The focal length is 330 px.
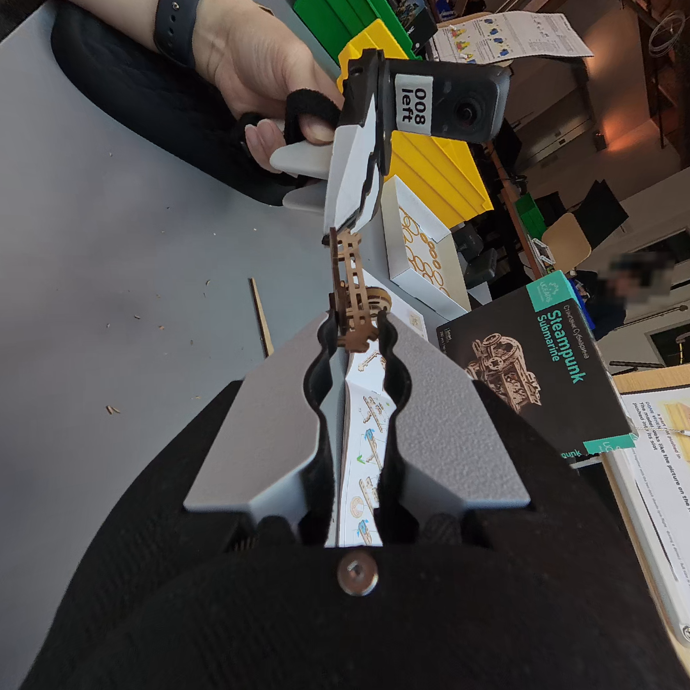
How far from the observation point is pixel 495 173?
7.292 feet

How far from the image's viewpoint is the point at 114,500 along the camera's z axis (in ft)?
0.52

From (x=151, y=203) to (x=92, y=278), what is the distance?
0.07m

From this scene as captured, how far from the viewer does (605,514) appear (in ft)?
0.19

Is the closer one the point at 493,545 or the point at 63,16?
the point at 493,545

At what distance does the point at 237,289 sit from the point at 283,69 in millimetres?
143

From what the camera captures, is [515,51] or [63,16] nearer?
[63,16]

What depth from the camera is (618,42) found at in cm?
444.6

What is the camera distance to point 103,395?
0.17 metres

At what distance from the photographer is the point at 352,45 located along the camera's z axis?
0.51m

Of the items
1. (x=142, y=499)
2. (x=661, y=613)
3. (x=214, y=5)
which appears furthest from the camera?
(x=661, y=613)

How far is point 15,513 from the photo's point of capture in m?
0.14

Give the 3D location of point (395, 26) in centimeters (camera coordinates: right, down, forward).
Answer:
(11.0, -68.0, 69.6)

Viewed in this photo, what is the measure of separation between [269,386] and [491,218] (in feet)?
8.70

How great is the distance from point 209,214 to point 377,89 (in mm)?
148

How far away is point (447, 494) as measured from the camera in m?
0.06

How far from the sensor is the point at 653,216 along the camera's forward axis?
3.98 m

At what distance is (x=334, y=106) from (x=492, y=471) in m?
0.22

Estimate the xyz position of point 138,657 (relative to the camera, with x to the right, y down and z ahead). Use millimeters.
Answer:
(-26, 40, 44)

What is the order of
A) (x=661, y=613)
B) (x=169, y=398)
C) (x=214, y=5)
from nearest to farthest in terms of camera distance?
(x=169, y=398)
(x=214, y=5)
(x=661, y=613)

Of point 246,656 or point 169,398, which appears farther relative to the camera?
point 169,398

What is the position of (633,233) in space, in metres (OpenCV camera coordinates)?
(3.771, -1.450, 4.076)

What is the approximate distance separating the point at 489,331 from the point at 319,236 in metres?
0.24
